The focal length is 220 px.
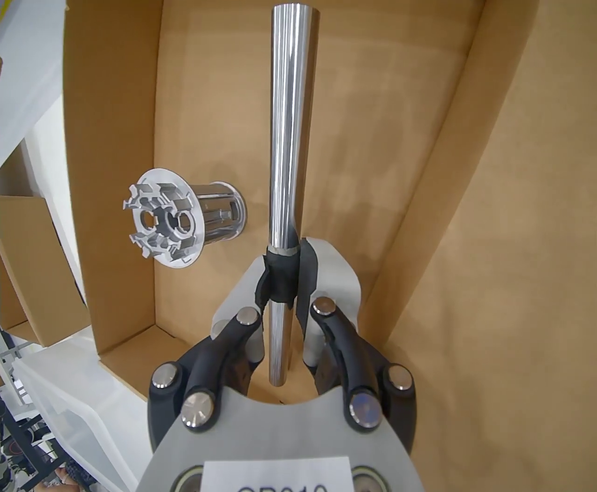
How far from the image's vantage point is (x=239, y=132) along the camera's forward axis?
0.153m

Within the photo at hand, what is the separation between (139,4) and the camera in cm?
13.7

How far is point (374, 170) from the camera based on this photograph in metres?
0.123

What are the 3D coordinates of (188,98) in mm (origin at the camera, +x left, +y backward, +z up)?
(77, -162, 105)

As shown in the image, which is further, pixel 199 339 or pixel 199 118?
pixel 199 339

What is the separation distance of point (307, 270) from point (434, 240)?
55 mm

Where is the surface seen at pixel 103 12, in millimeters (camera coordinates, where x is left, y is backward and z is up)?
(119, -123, 144)

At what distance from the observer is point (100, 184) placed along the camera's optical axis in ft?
0.534

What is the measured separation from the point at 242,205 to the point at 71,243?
322mm

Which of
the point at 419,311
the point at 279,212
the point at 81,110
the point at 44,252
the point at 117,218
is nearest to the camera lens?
the point at 419,311

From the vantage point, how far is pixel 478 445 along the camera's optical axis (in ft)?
0.242

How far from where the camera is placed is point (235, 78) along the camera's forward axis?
0.143 metres

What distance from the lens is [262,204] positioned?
160 millimetres

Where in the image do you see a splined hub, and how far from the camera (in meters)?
(181, 218), 0.130 meters

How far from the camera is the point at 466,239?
0.066 meters

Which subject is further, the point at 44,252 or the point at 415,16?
the point at 44,252

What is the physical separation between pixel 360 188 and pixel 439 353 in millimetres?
88

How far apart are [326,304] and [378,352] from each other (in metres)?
0.025
